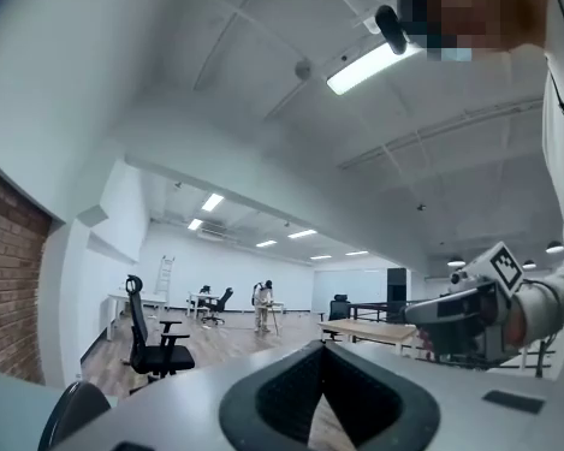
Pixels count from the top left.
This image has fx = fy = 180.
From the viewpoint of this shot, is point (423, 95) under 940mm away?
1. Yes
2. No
2
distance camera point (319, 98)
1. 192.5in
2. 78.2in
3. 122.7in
2
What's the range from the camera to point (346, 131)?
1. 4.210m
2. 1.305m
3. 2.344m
3
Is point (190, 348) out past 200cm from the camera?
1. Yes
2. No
1
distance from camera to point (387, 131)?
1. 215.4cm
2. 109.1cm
1
